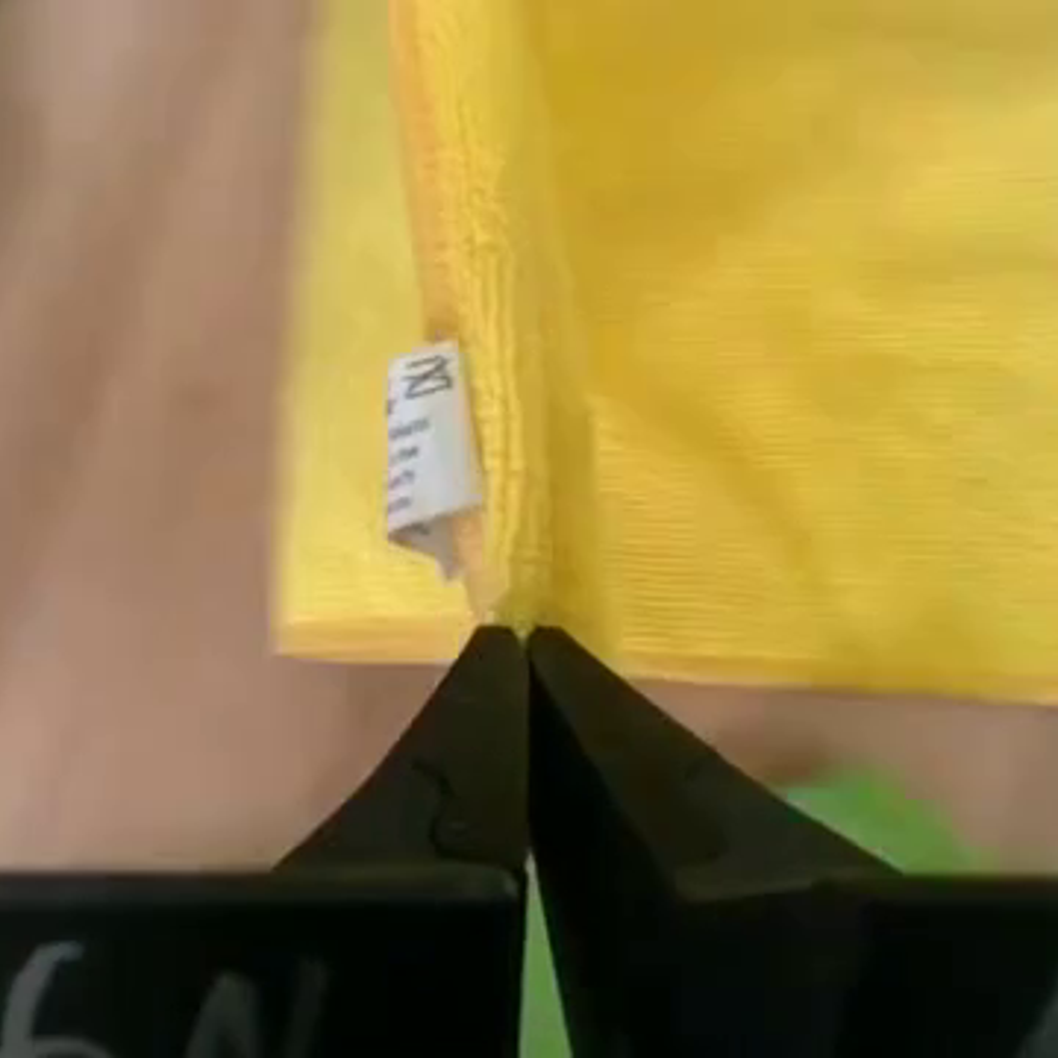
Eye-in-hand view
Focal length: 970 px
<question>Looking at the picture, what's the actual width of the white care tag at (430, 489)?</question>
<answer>0.5 inches</answer>
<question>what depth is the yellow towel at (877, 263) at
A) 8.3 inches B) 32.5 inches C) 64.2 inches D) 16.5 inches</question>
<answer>A) 8.3 inches</answer>
